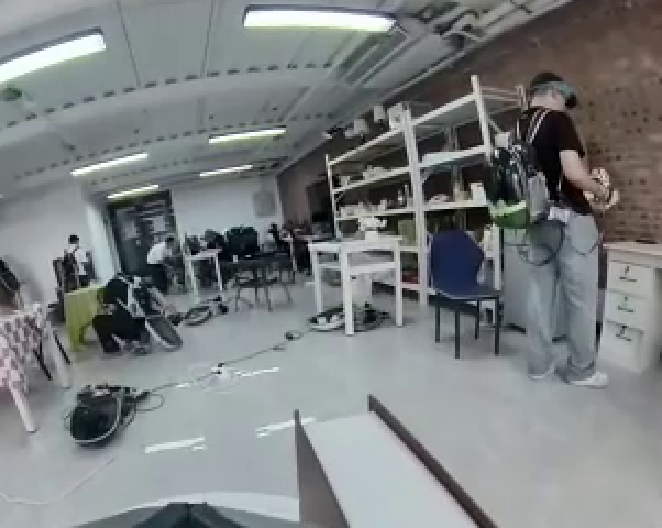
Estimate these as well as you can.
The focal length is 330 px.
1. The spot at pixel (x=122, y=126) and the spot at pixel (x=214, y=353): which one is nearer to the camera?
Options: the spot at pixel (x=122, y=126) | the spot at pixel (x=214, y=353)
the spot at pixel (x=214, y=353)
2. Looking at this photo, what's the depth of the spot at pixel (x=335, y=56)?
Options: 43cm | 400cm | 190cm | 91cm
400cm
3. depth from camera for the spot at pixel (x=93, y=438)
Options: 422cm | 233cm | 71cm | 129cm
129cm
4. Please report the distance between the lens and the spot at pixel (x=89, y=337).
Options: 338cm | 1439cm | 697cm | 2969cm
338cm
